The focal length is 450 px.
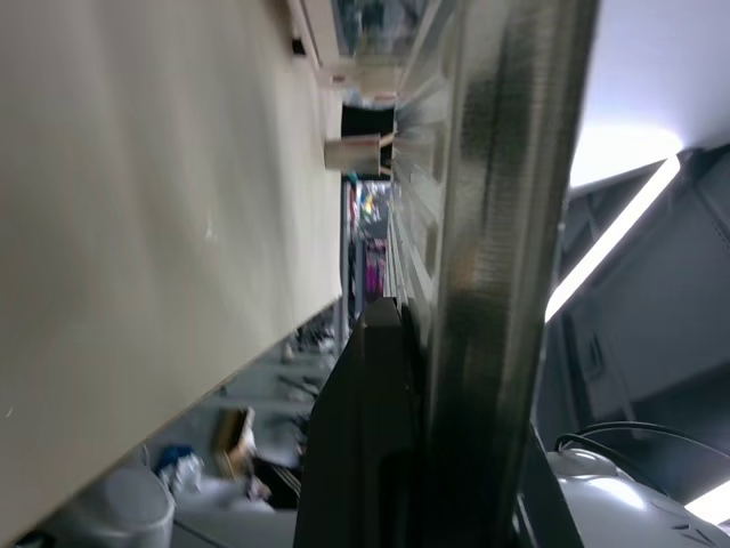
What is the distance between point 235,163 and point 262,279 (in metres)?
0.083

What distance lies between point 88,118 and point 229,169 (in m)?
0.097

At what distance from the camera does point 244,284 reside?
25.0cm

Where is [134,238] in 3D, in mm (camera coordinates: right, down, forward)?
(-76, -13, 147)

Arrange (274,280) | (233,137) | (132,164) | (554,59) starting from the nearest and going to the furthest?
(554,59)
(132,164)
(233,137)
(274,280)

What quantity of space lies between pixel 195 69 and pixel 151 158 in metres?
0.051

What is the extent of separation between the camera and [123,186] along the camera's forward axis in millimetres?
141

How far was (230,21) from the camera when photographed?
8.46 inches

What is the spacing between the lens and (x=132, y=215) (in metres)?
0.146

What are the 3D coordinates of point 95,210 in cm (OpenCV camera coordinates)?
(-7.8, -1.9, 12.9)

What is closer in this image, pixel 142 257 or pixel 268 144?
pixel 142 257

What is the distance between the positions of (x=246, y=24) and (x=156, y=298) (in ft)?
0.537

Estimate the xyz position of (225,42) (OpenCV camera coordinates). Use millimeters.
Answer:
(-66, -110, 209)

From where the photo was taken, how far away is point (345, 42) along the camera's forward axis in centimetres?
38.7

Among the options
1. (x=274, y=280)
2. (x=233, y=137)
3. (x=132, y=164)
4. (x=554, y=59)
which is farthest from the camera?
(x=274, y=280)

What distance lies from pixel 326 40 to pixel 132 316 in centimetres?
30.7

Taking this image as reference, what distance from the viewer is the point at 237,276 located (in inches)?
9.39

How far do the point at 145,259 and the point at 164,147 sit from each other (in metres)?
0.042

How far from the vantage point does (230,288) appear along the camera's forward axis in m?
0.230

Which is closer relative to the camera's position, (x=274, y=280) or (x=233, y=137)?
(x=233, y=137)

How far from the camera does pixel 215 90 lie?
19.9cm

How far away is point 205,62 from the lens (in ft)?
0.620
